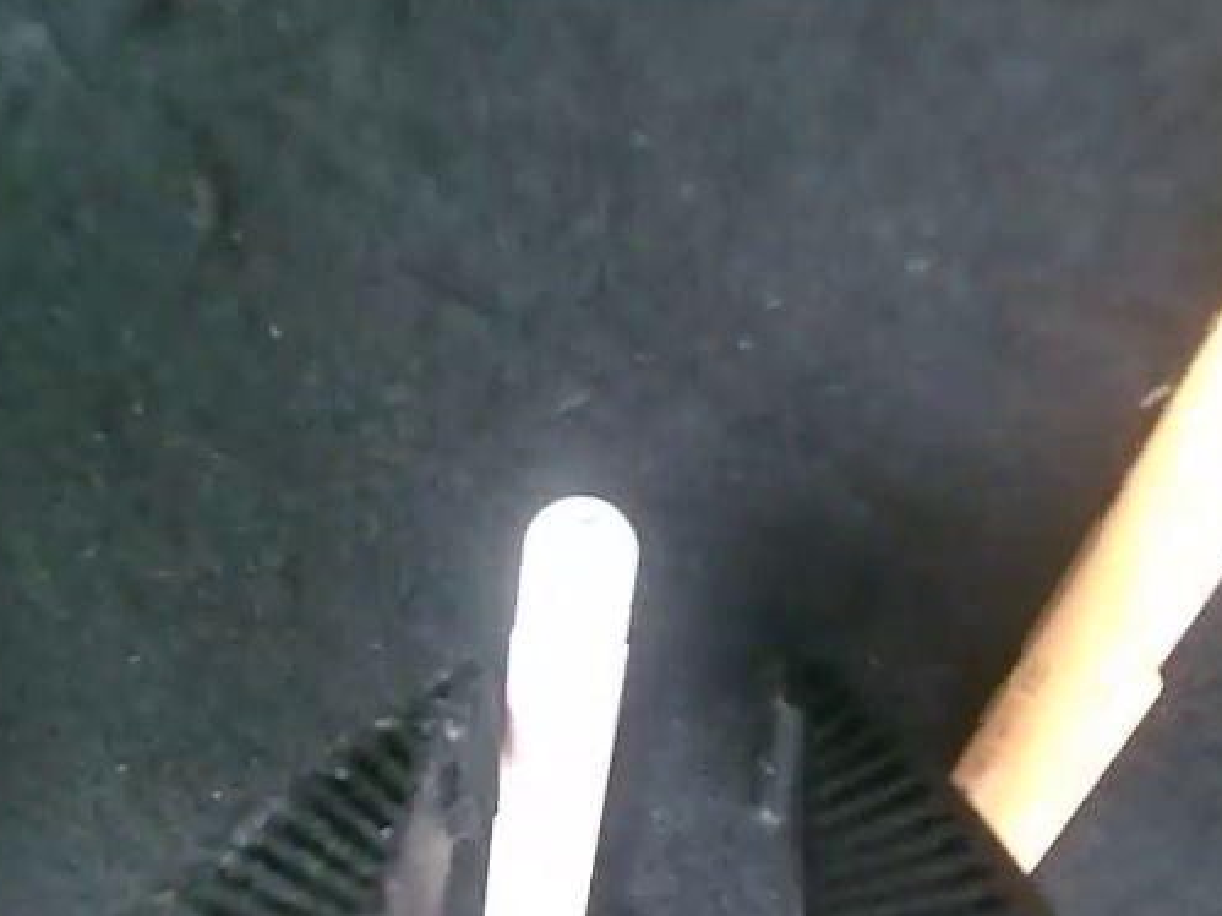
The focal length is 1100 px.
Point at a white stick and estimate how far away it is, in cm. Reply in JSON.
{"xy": [581, 547], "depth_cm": 11.5}
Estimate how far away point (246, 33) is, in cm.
9.2
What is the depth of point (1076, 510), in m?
0.11
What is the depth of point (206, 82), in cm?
9.4
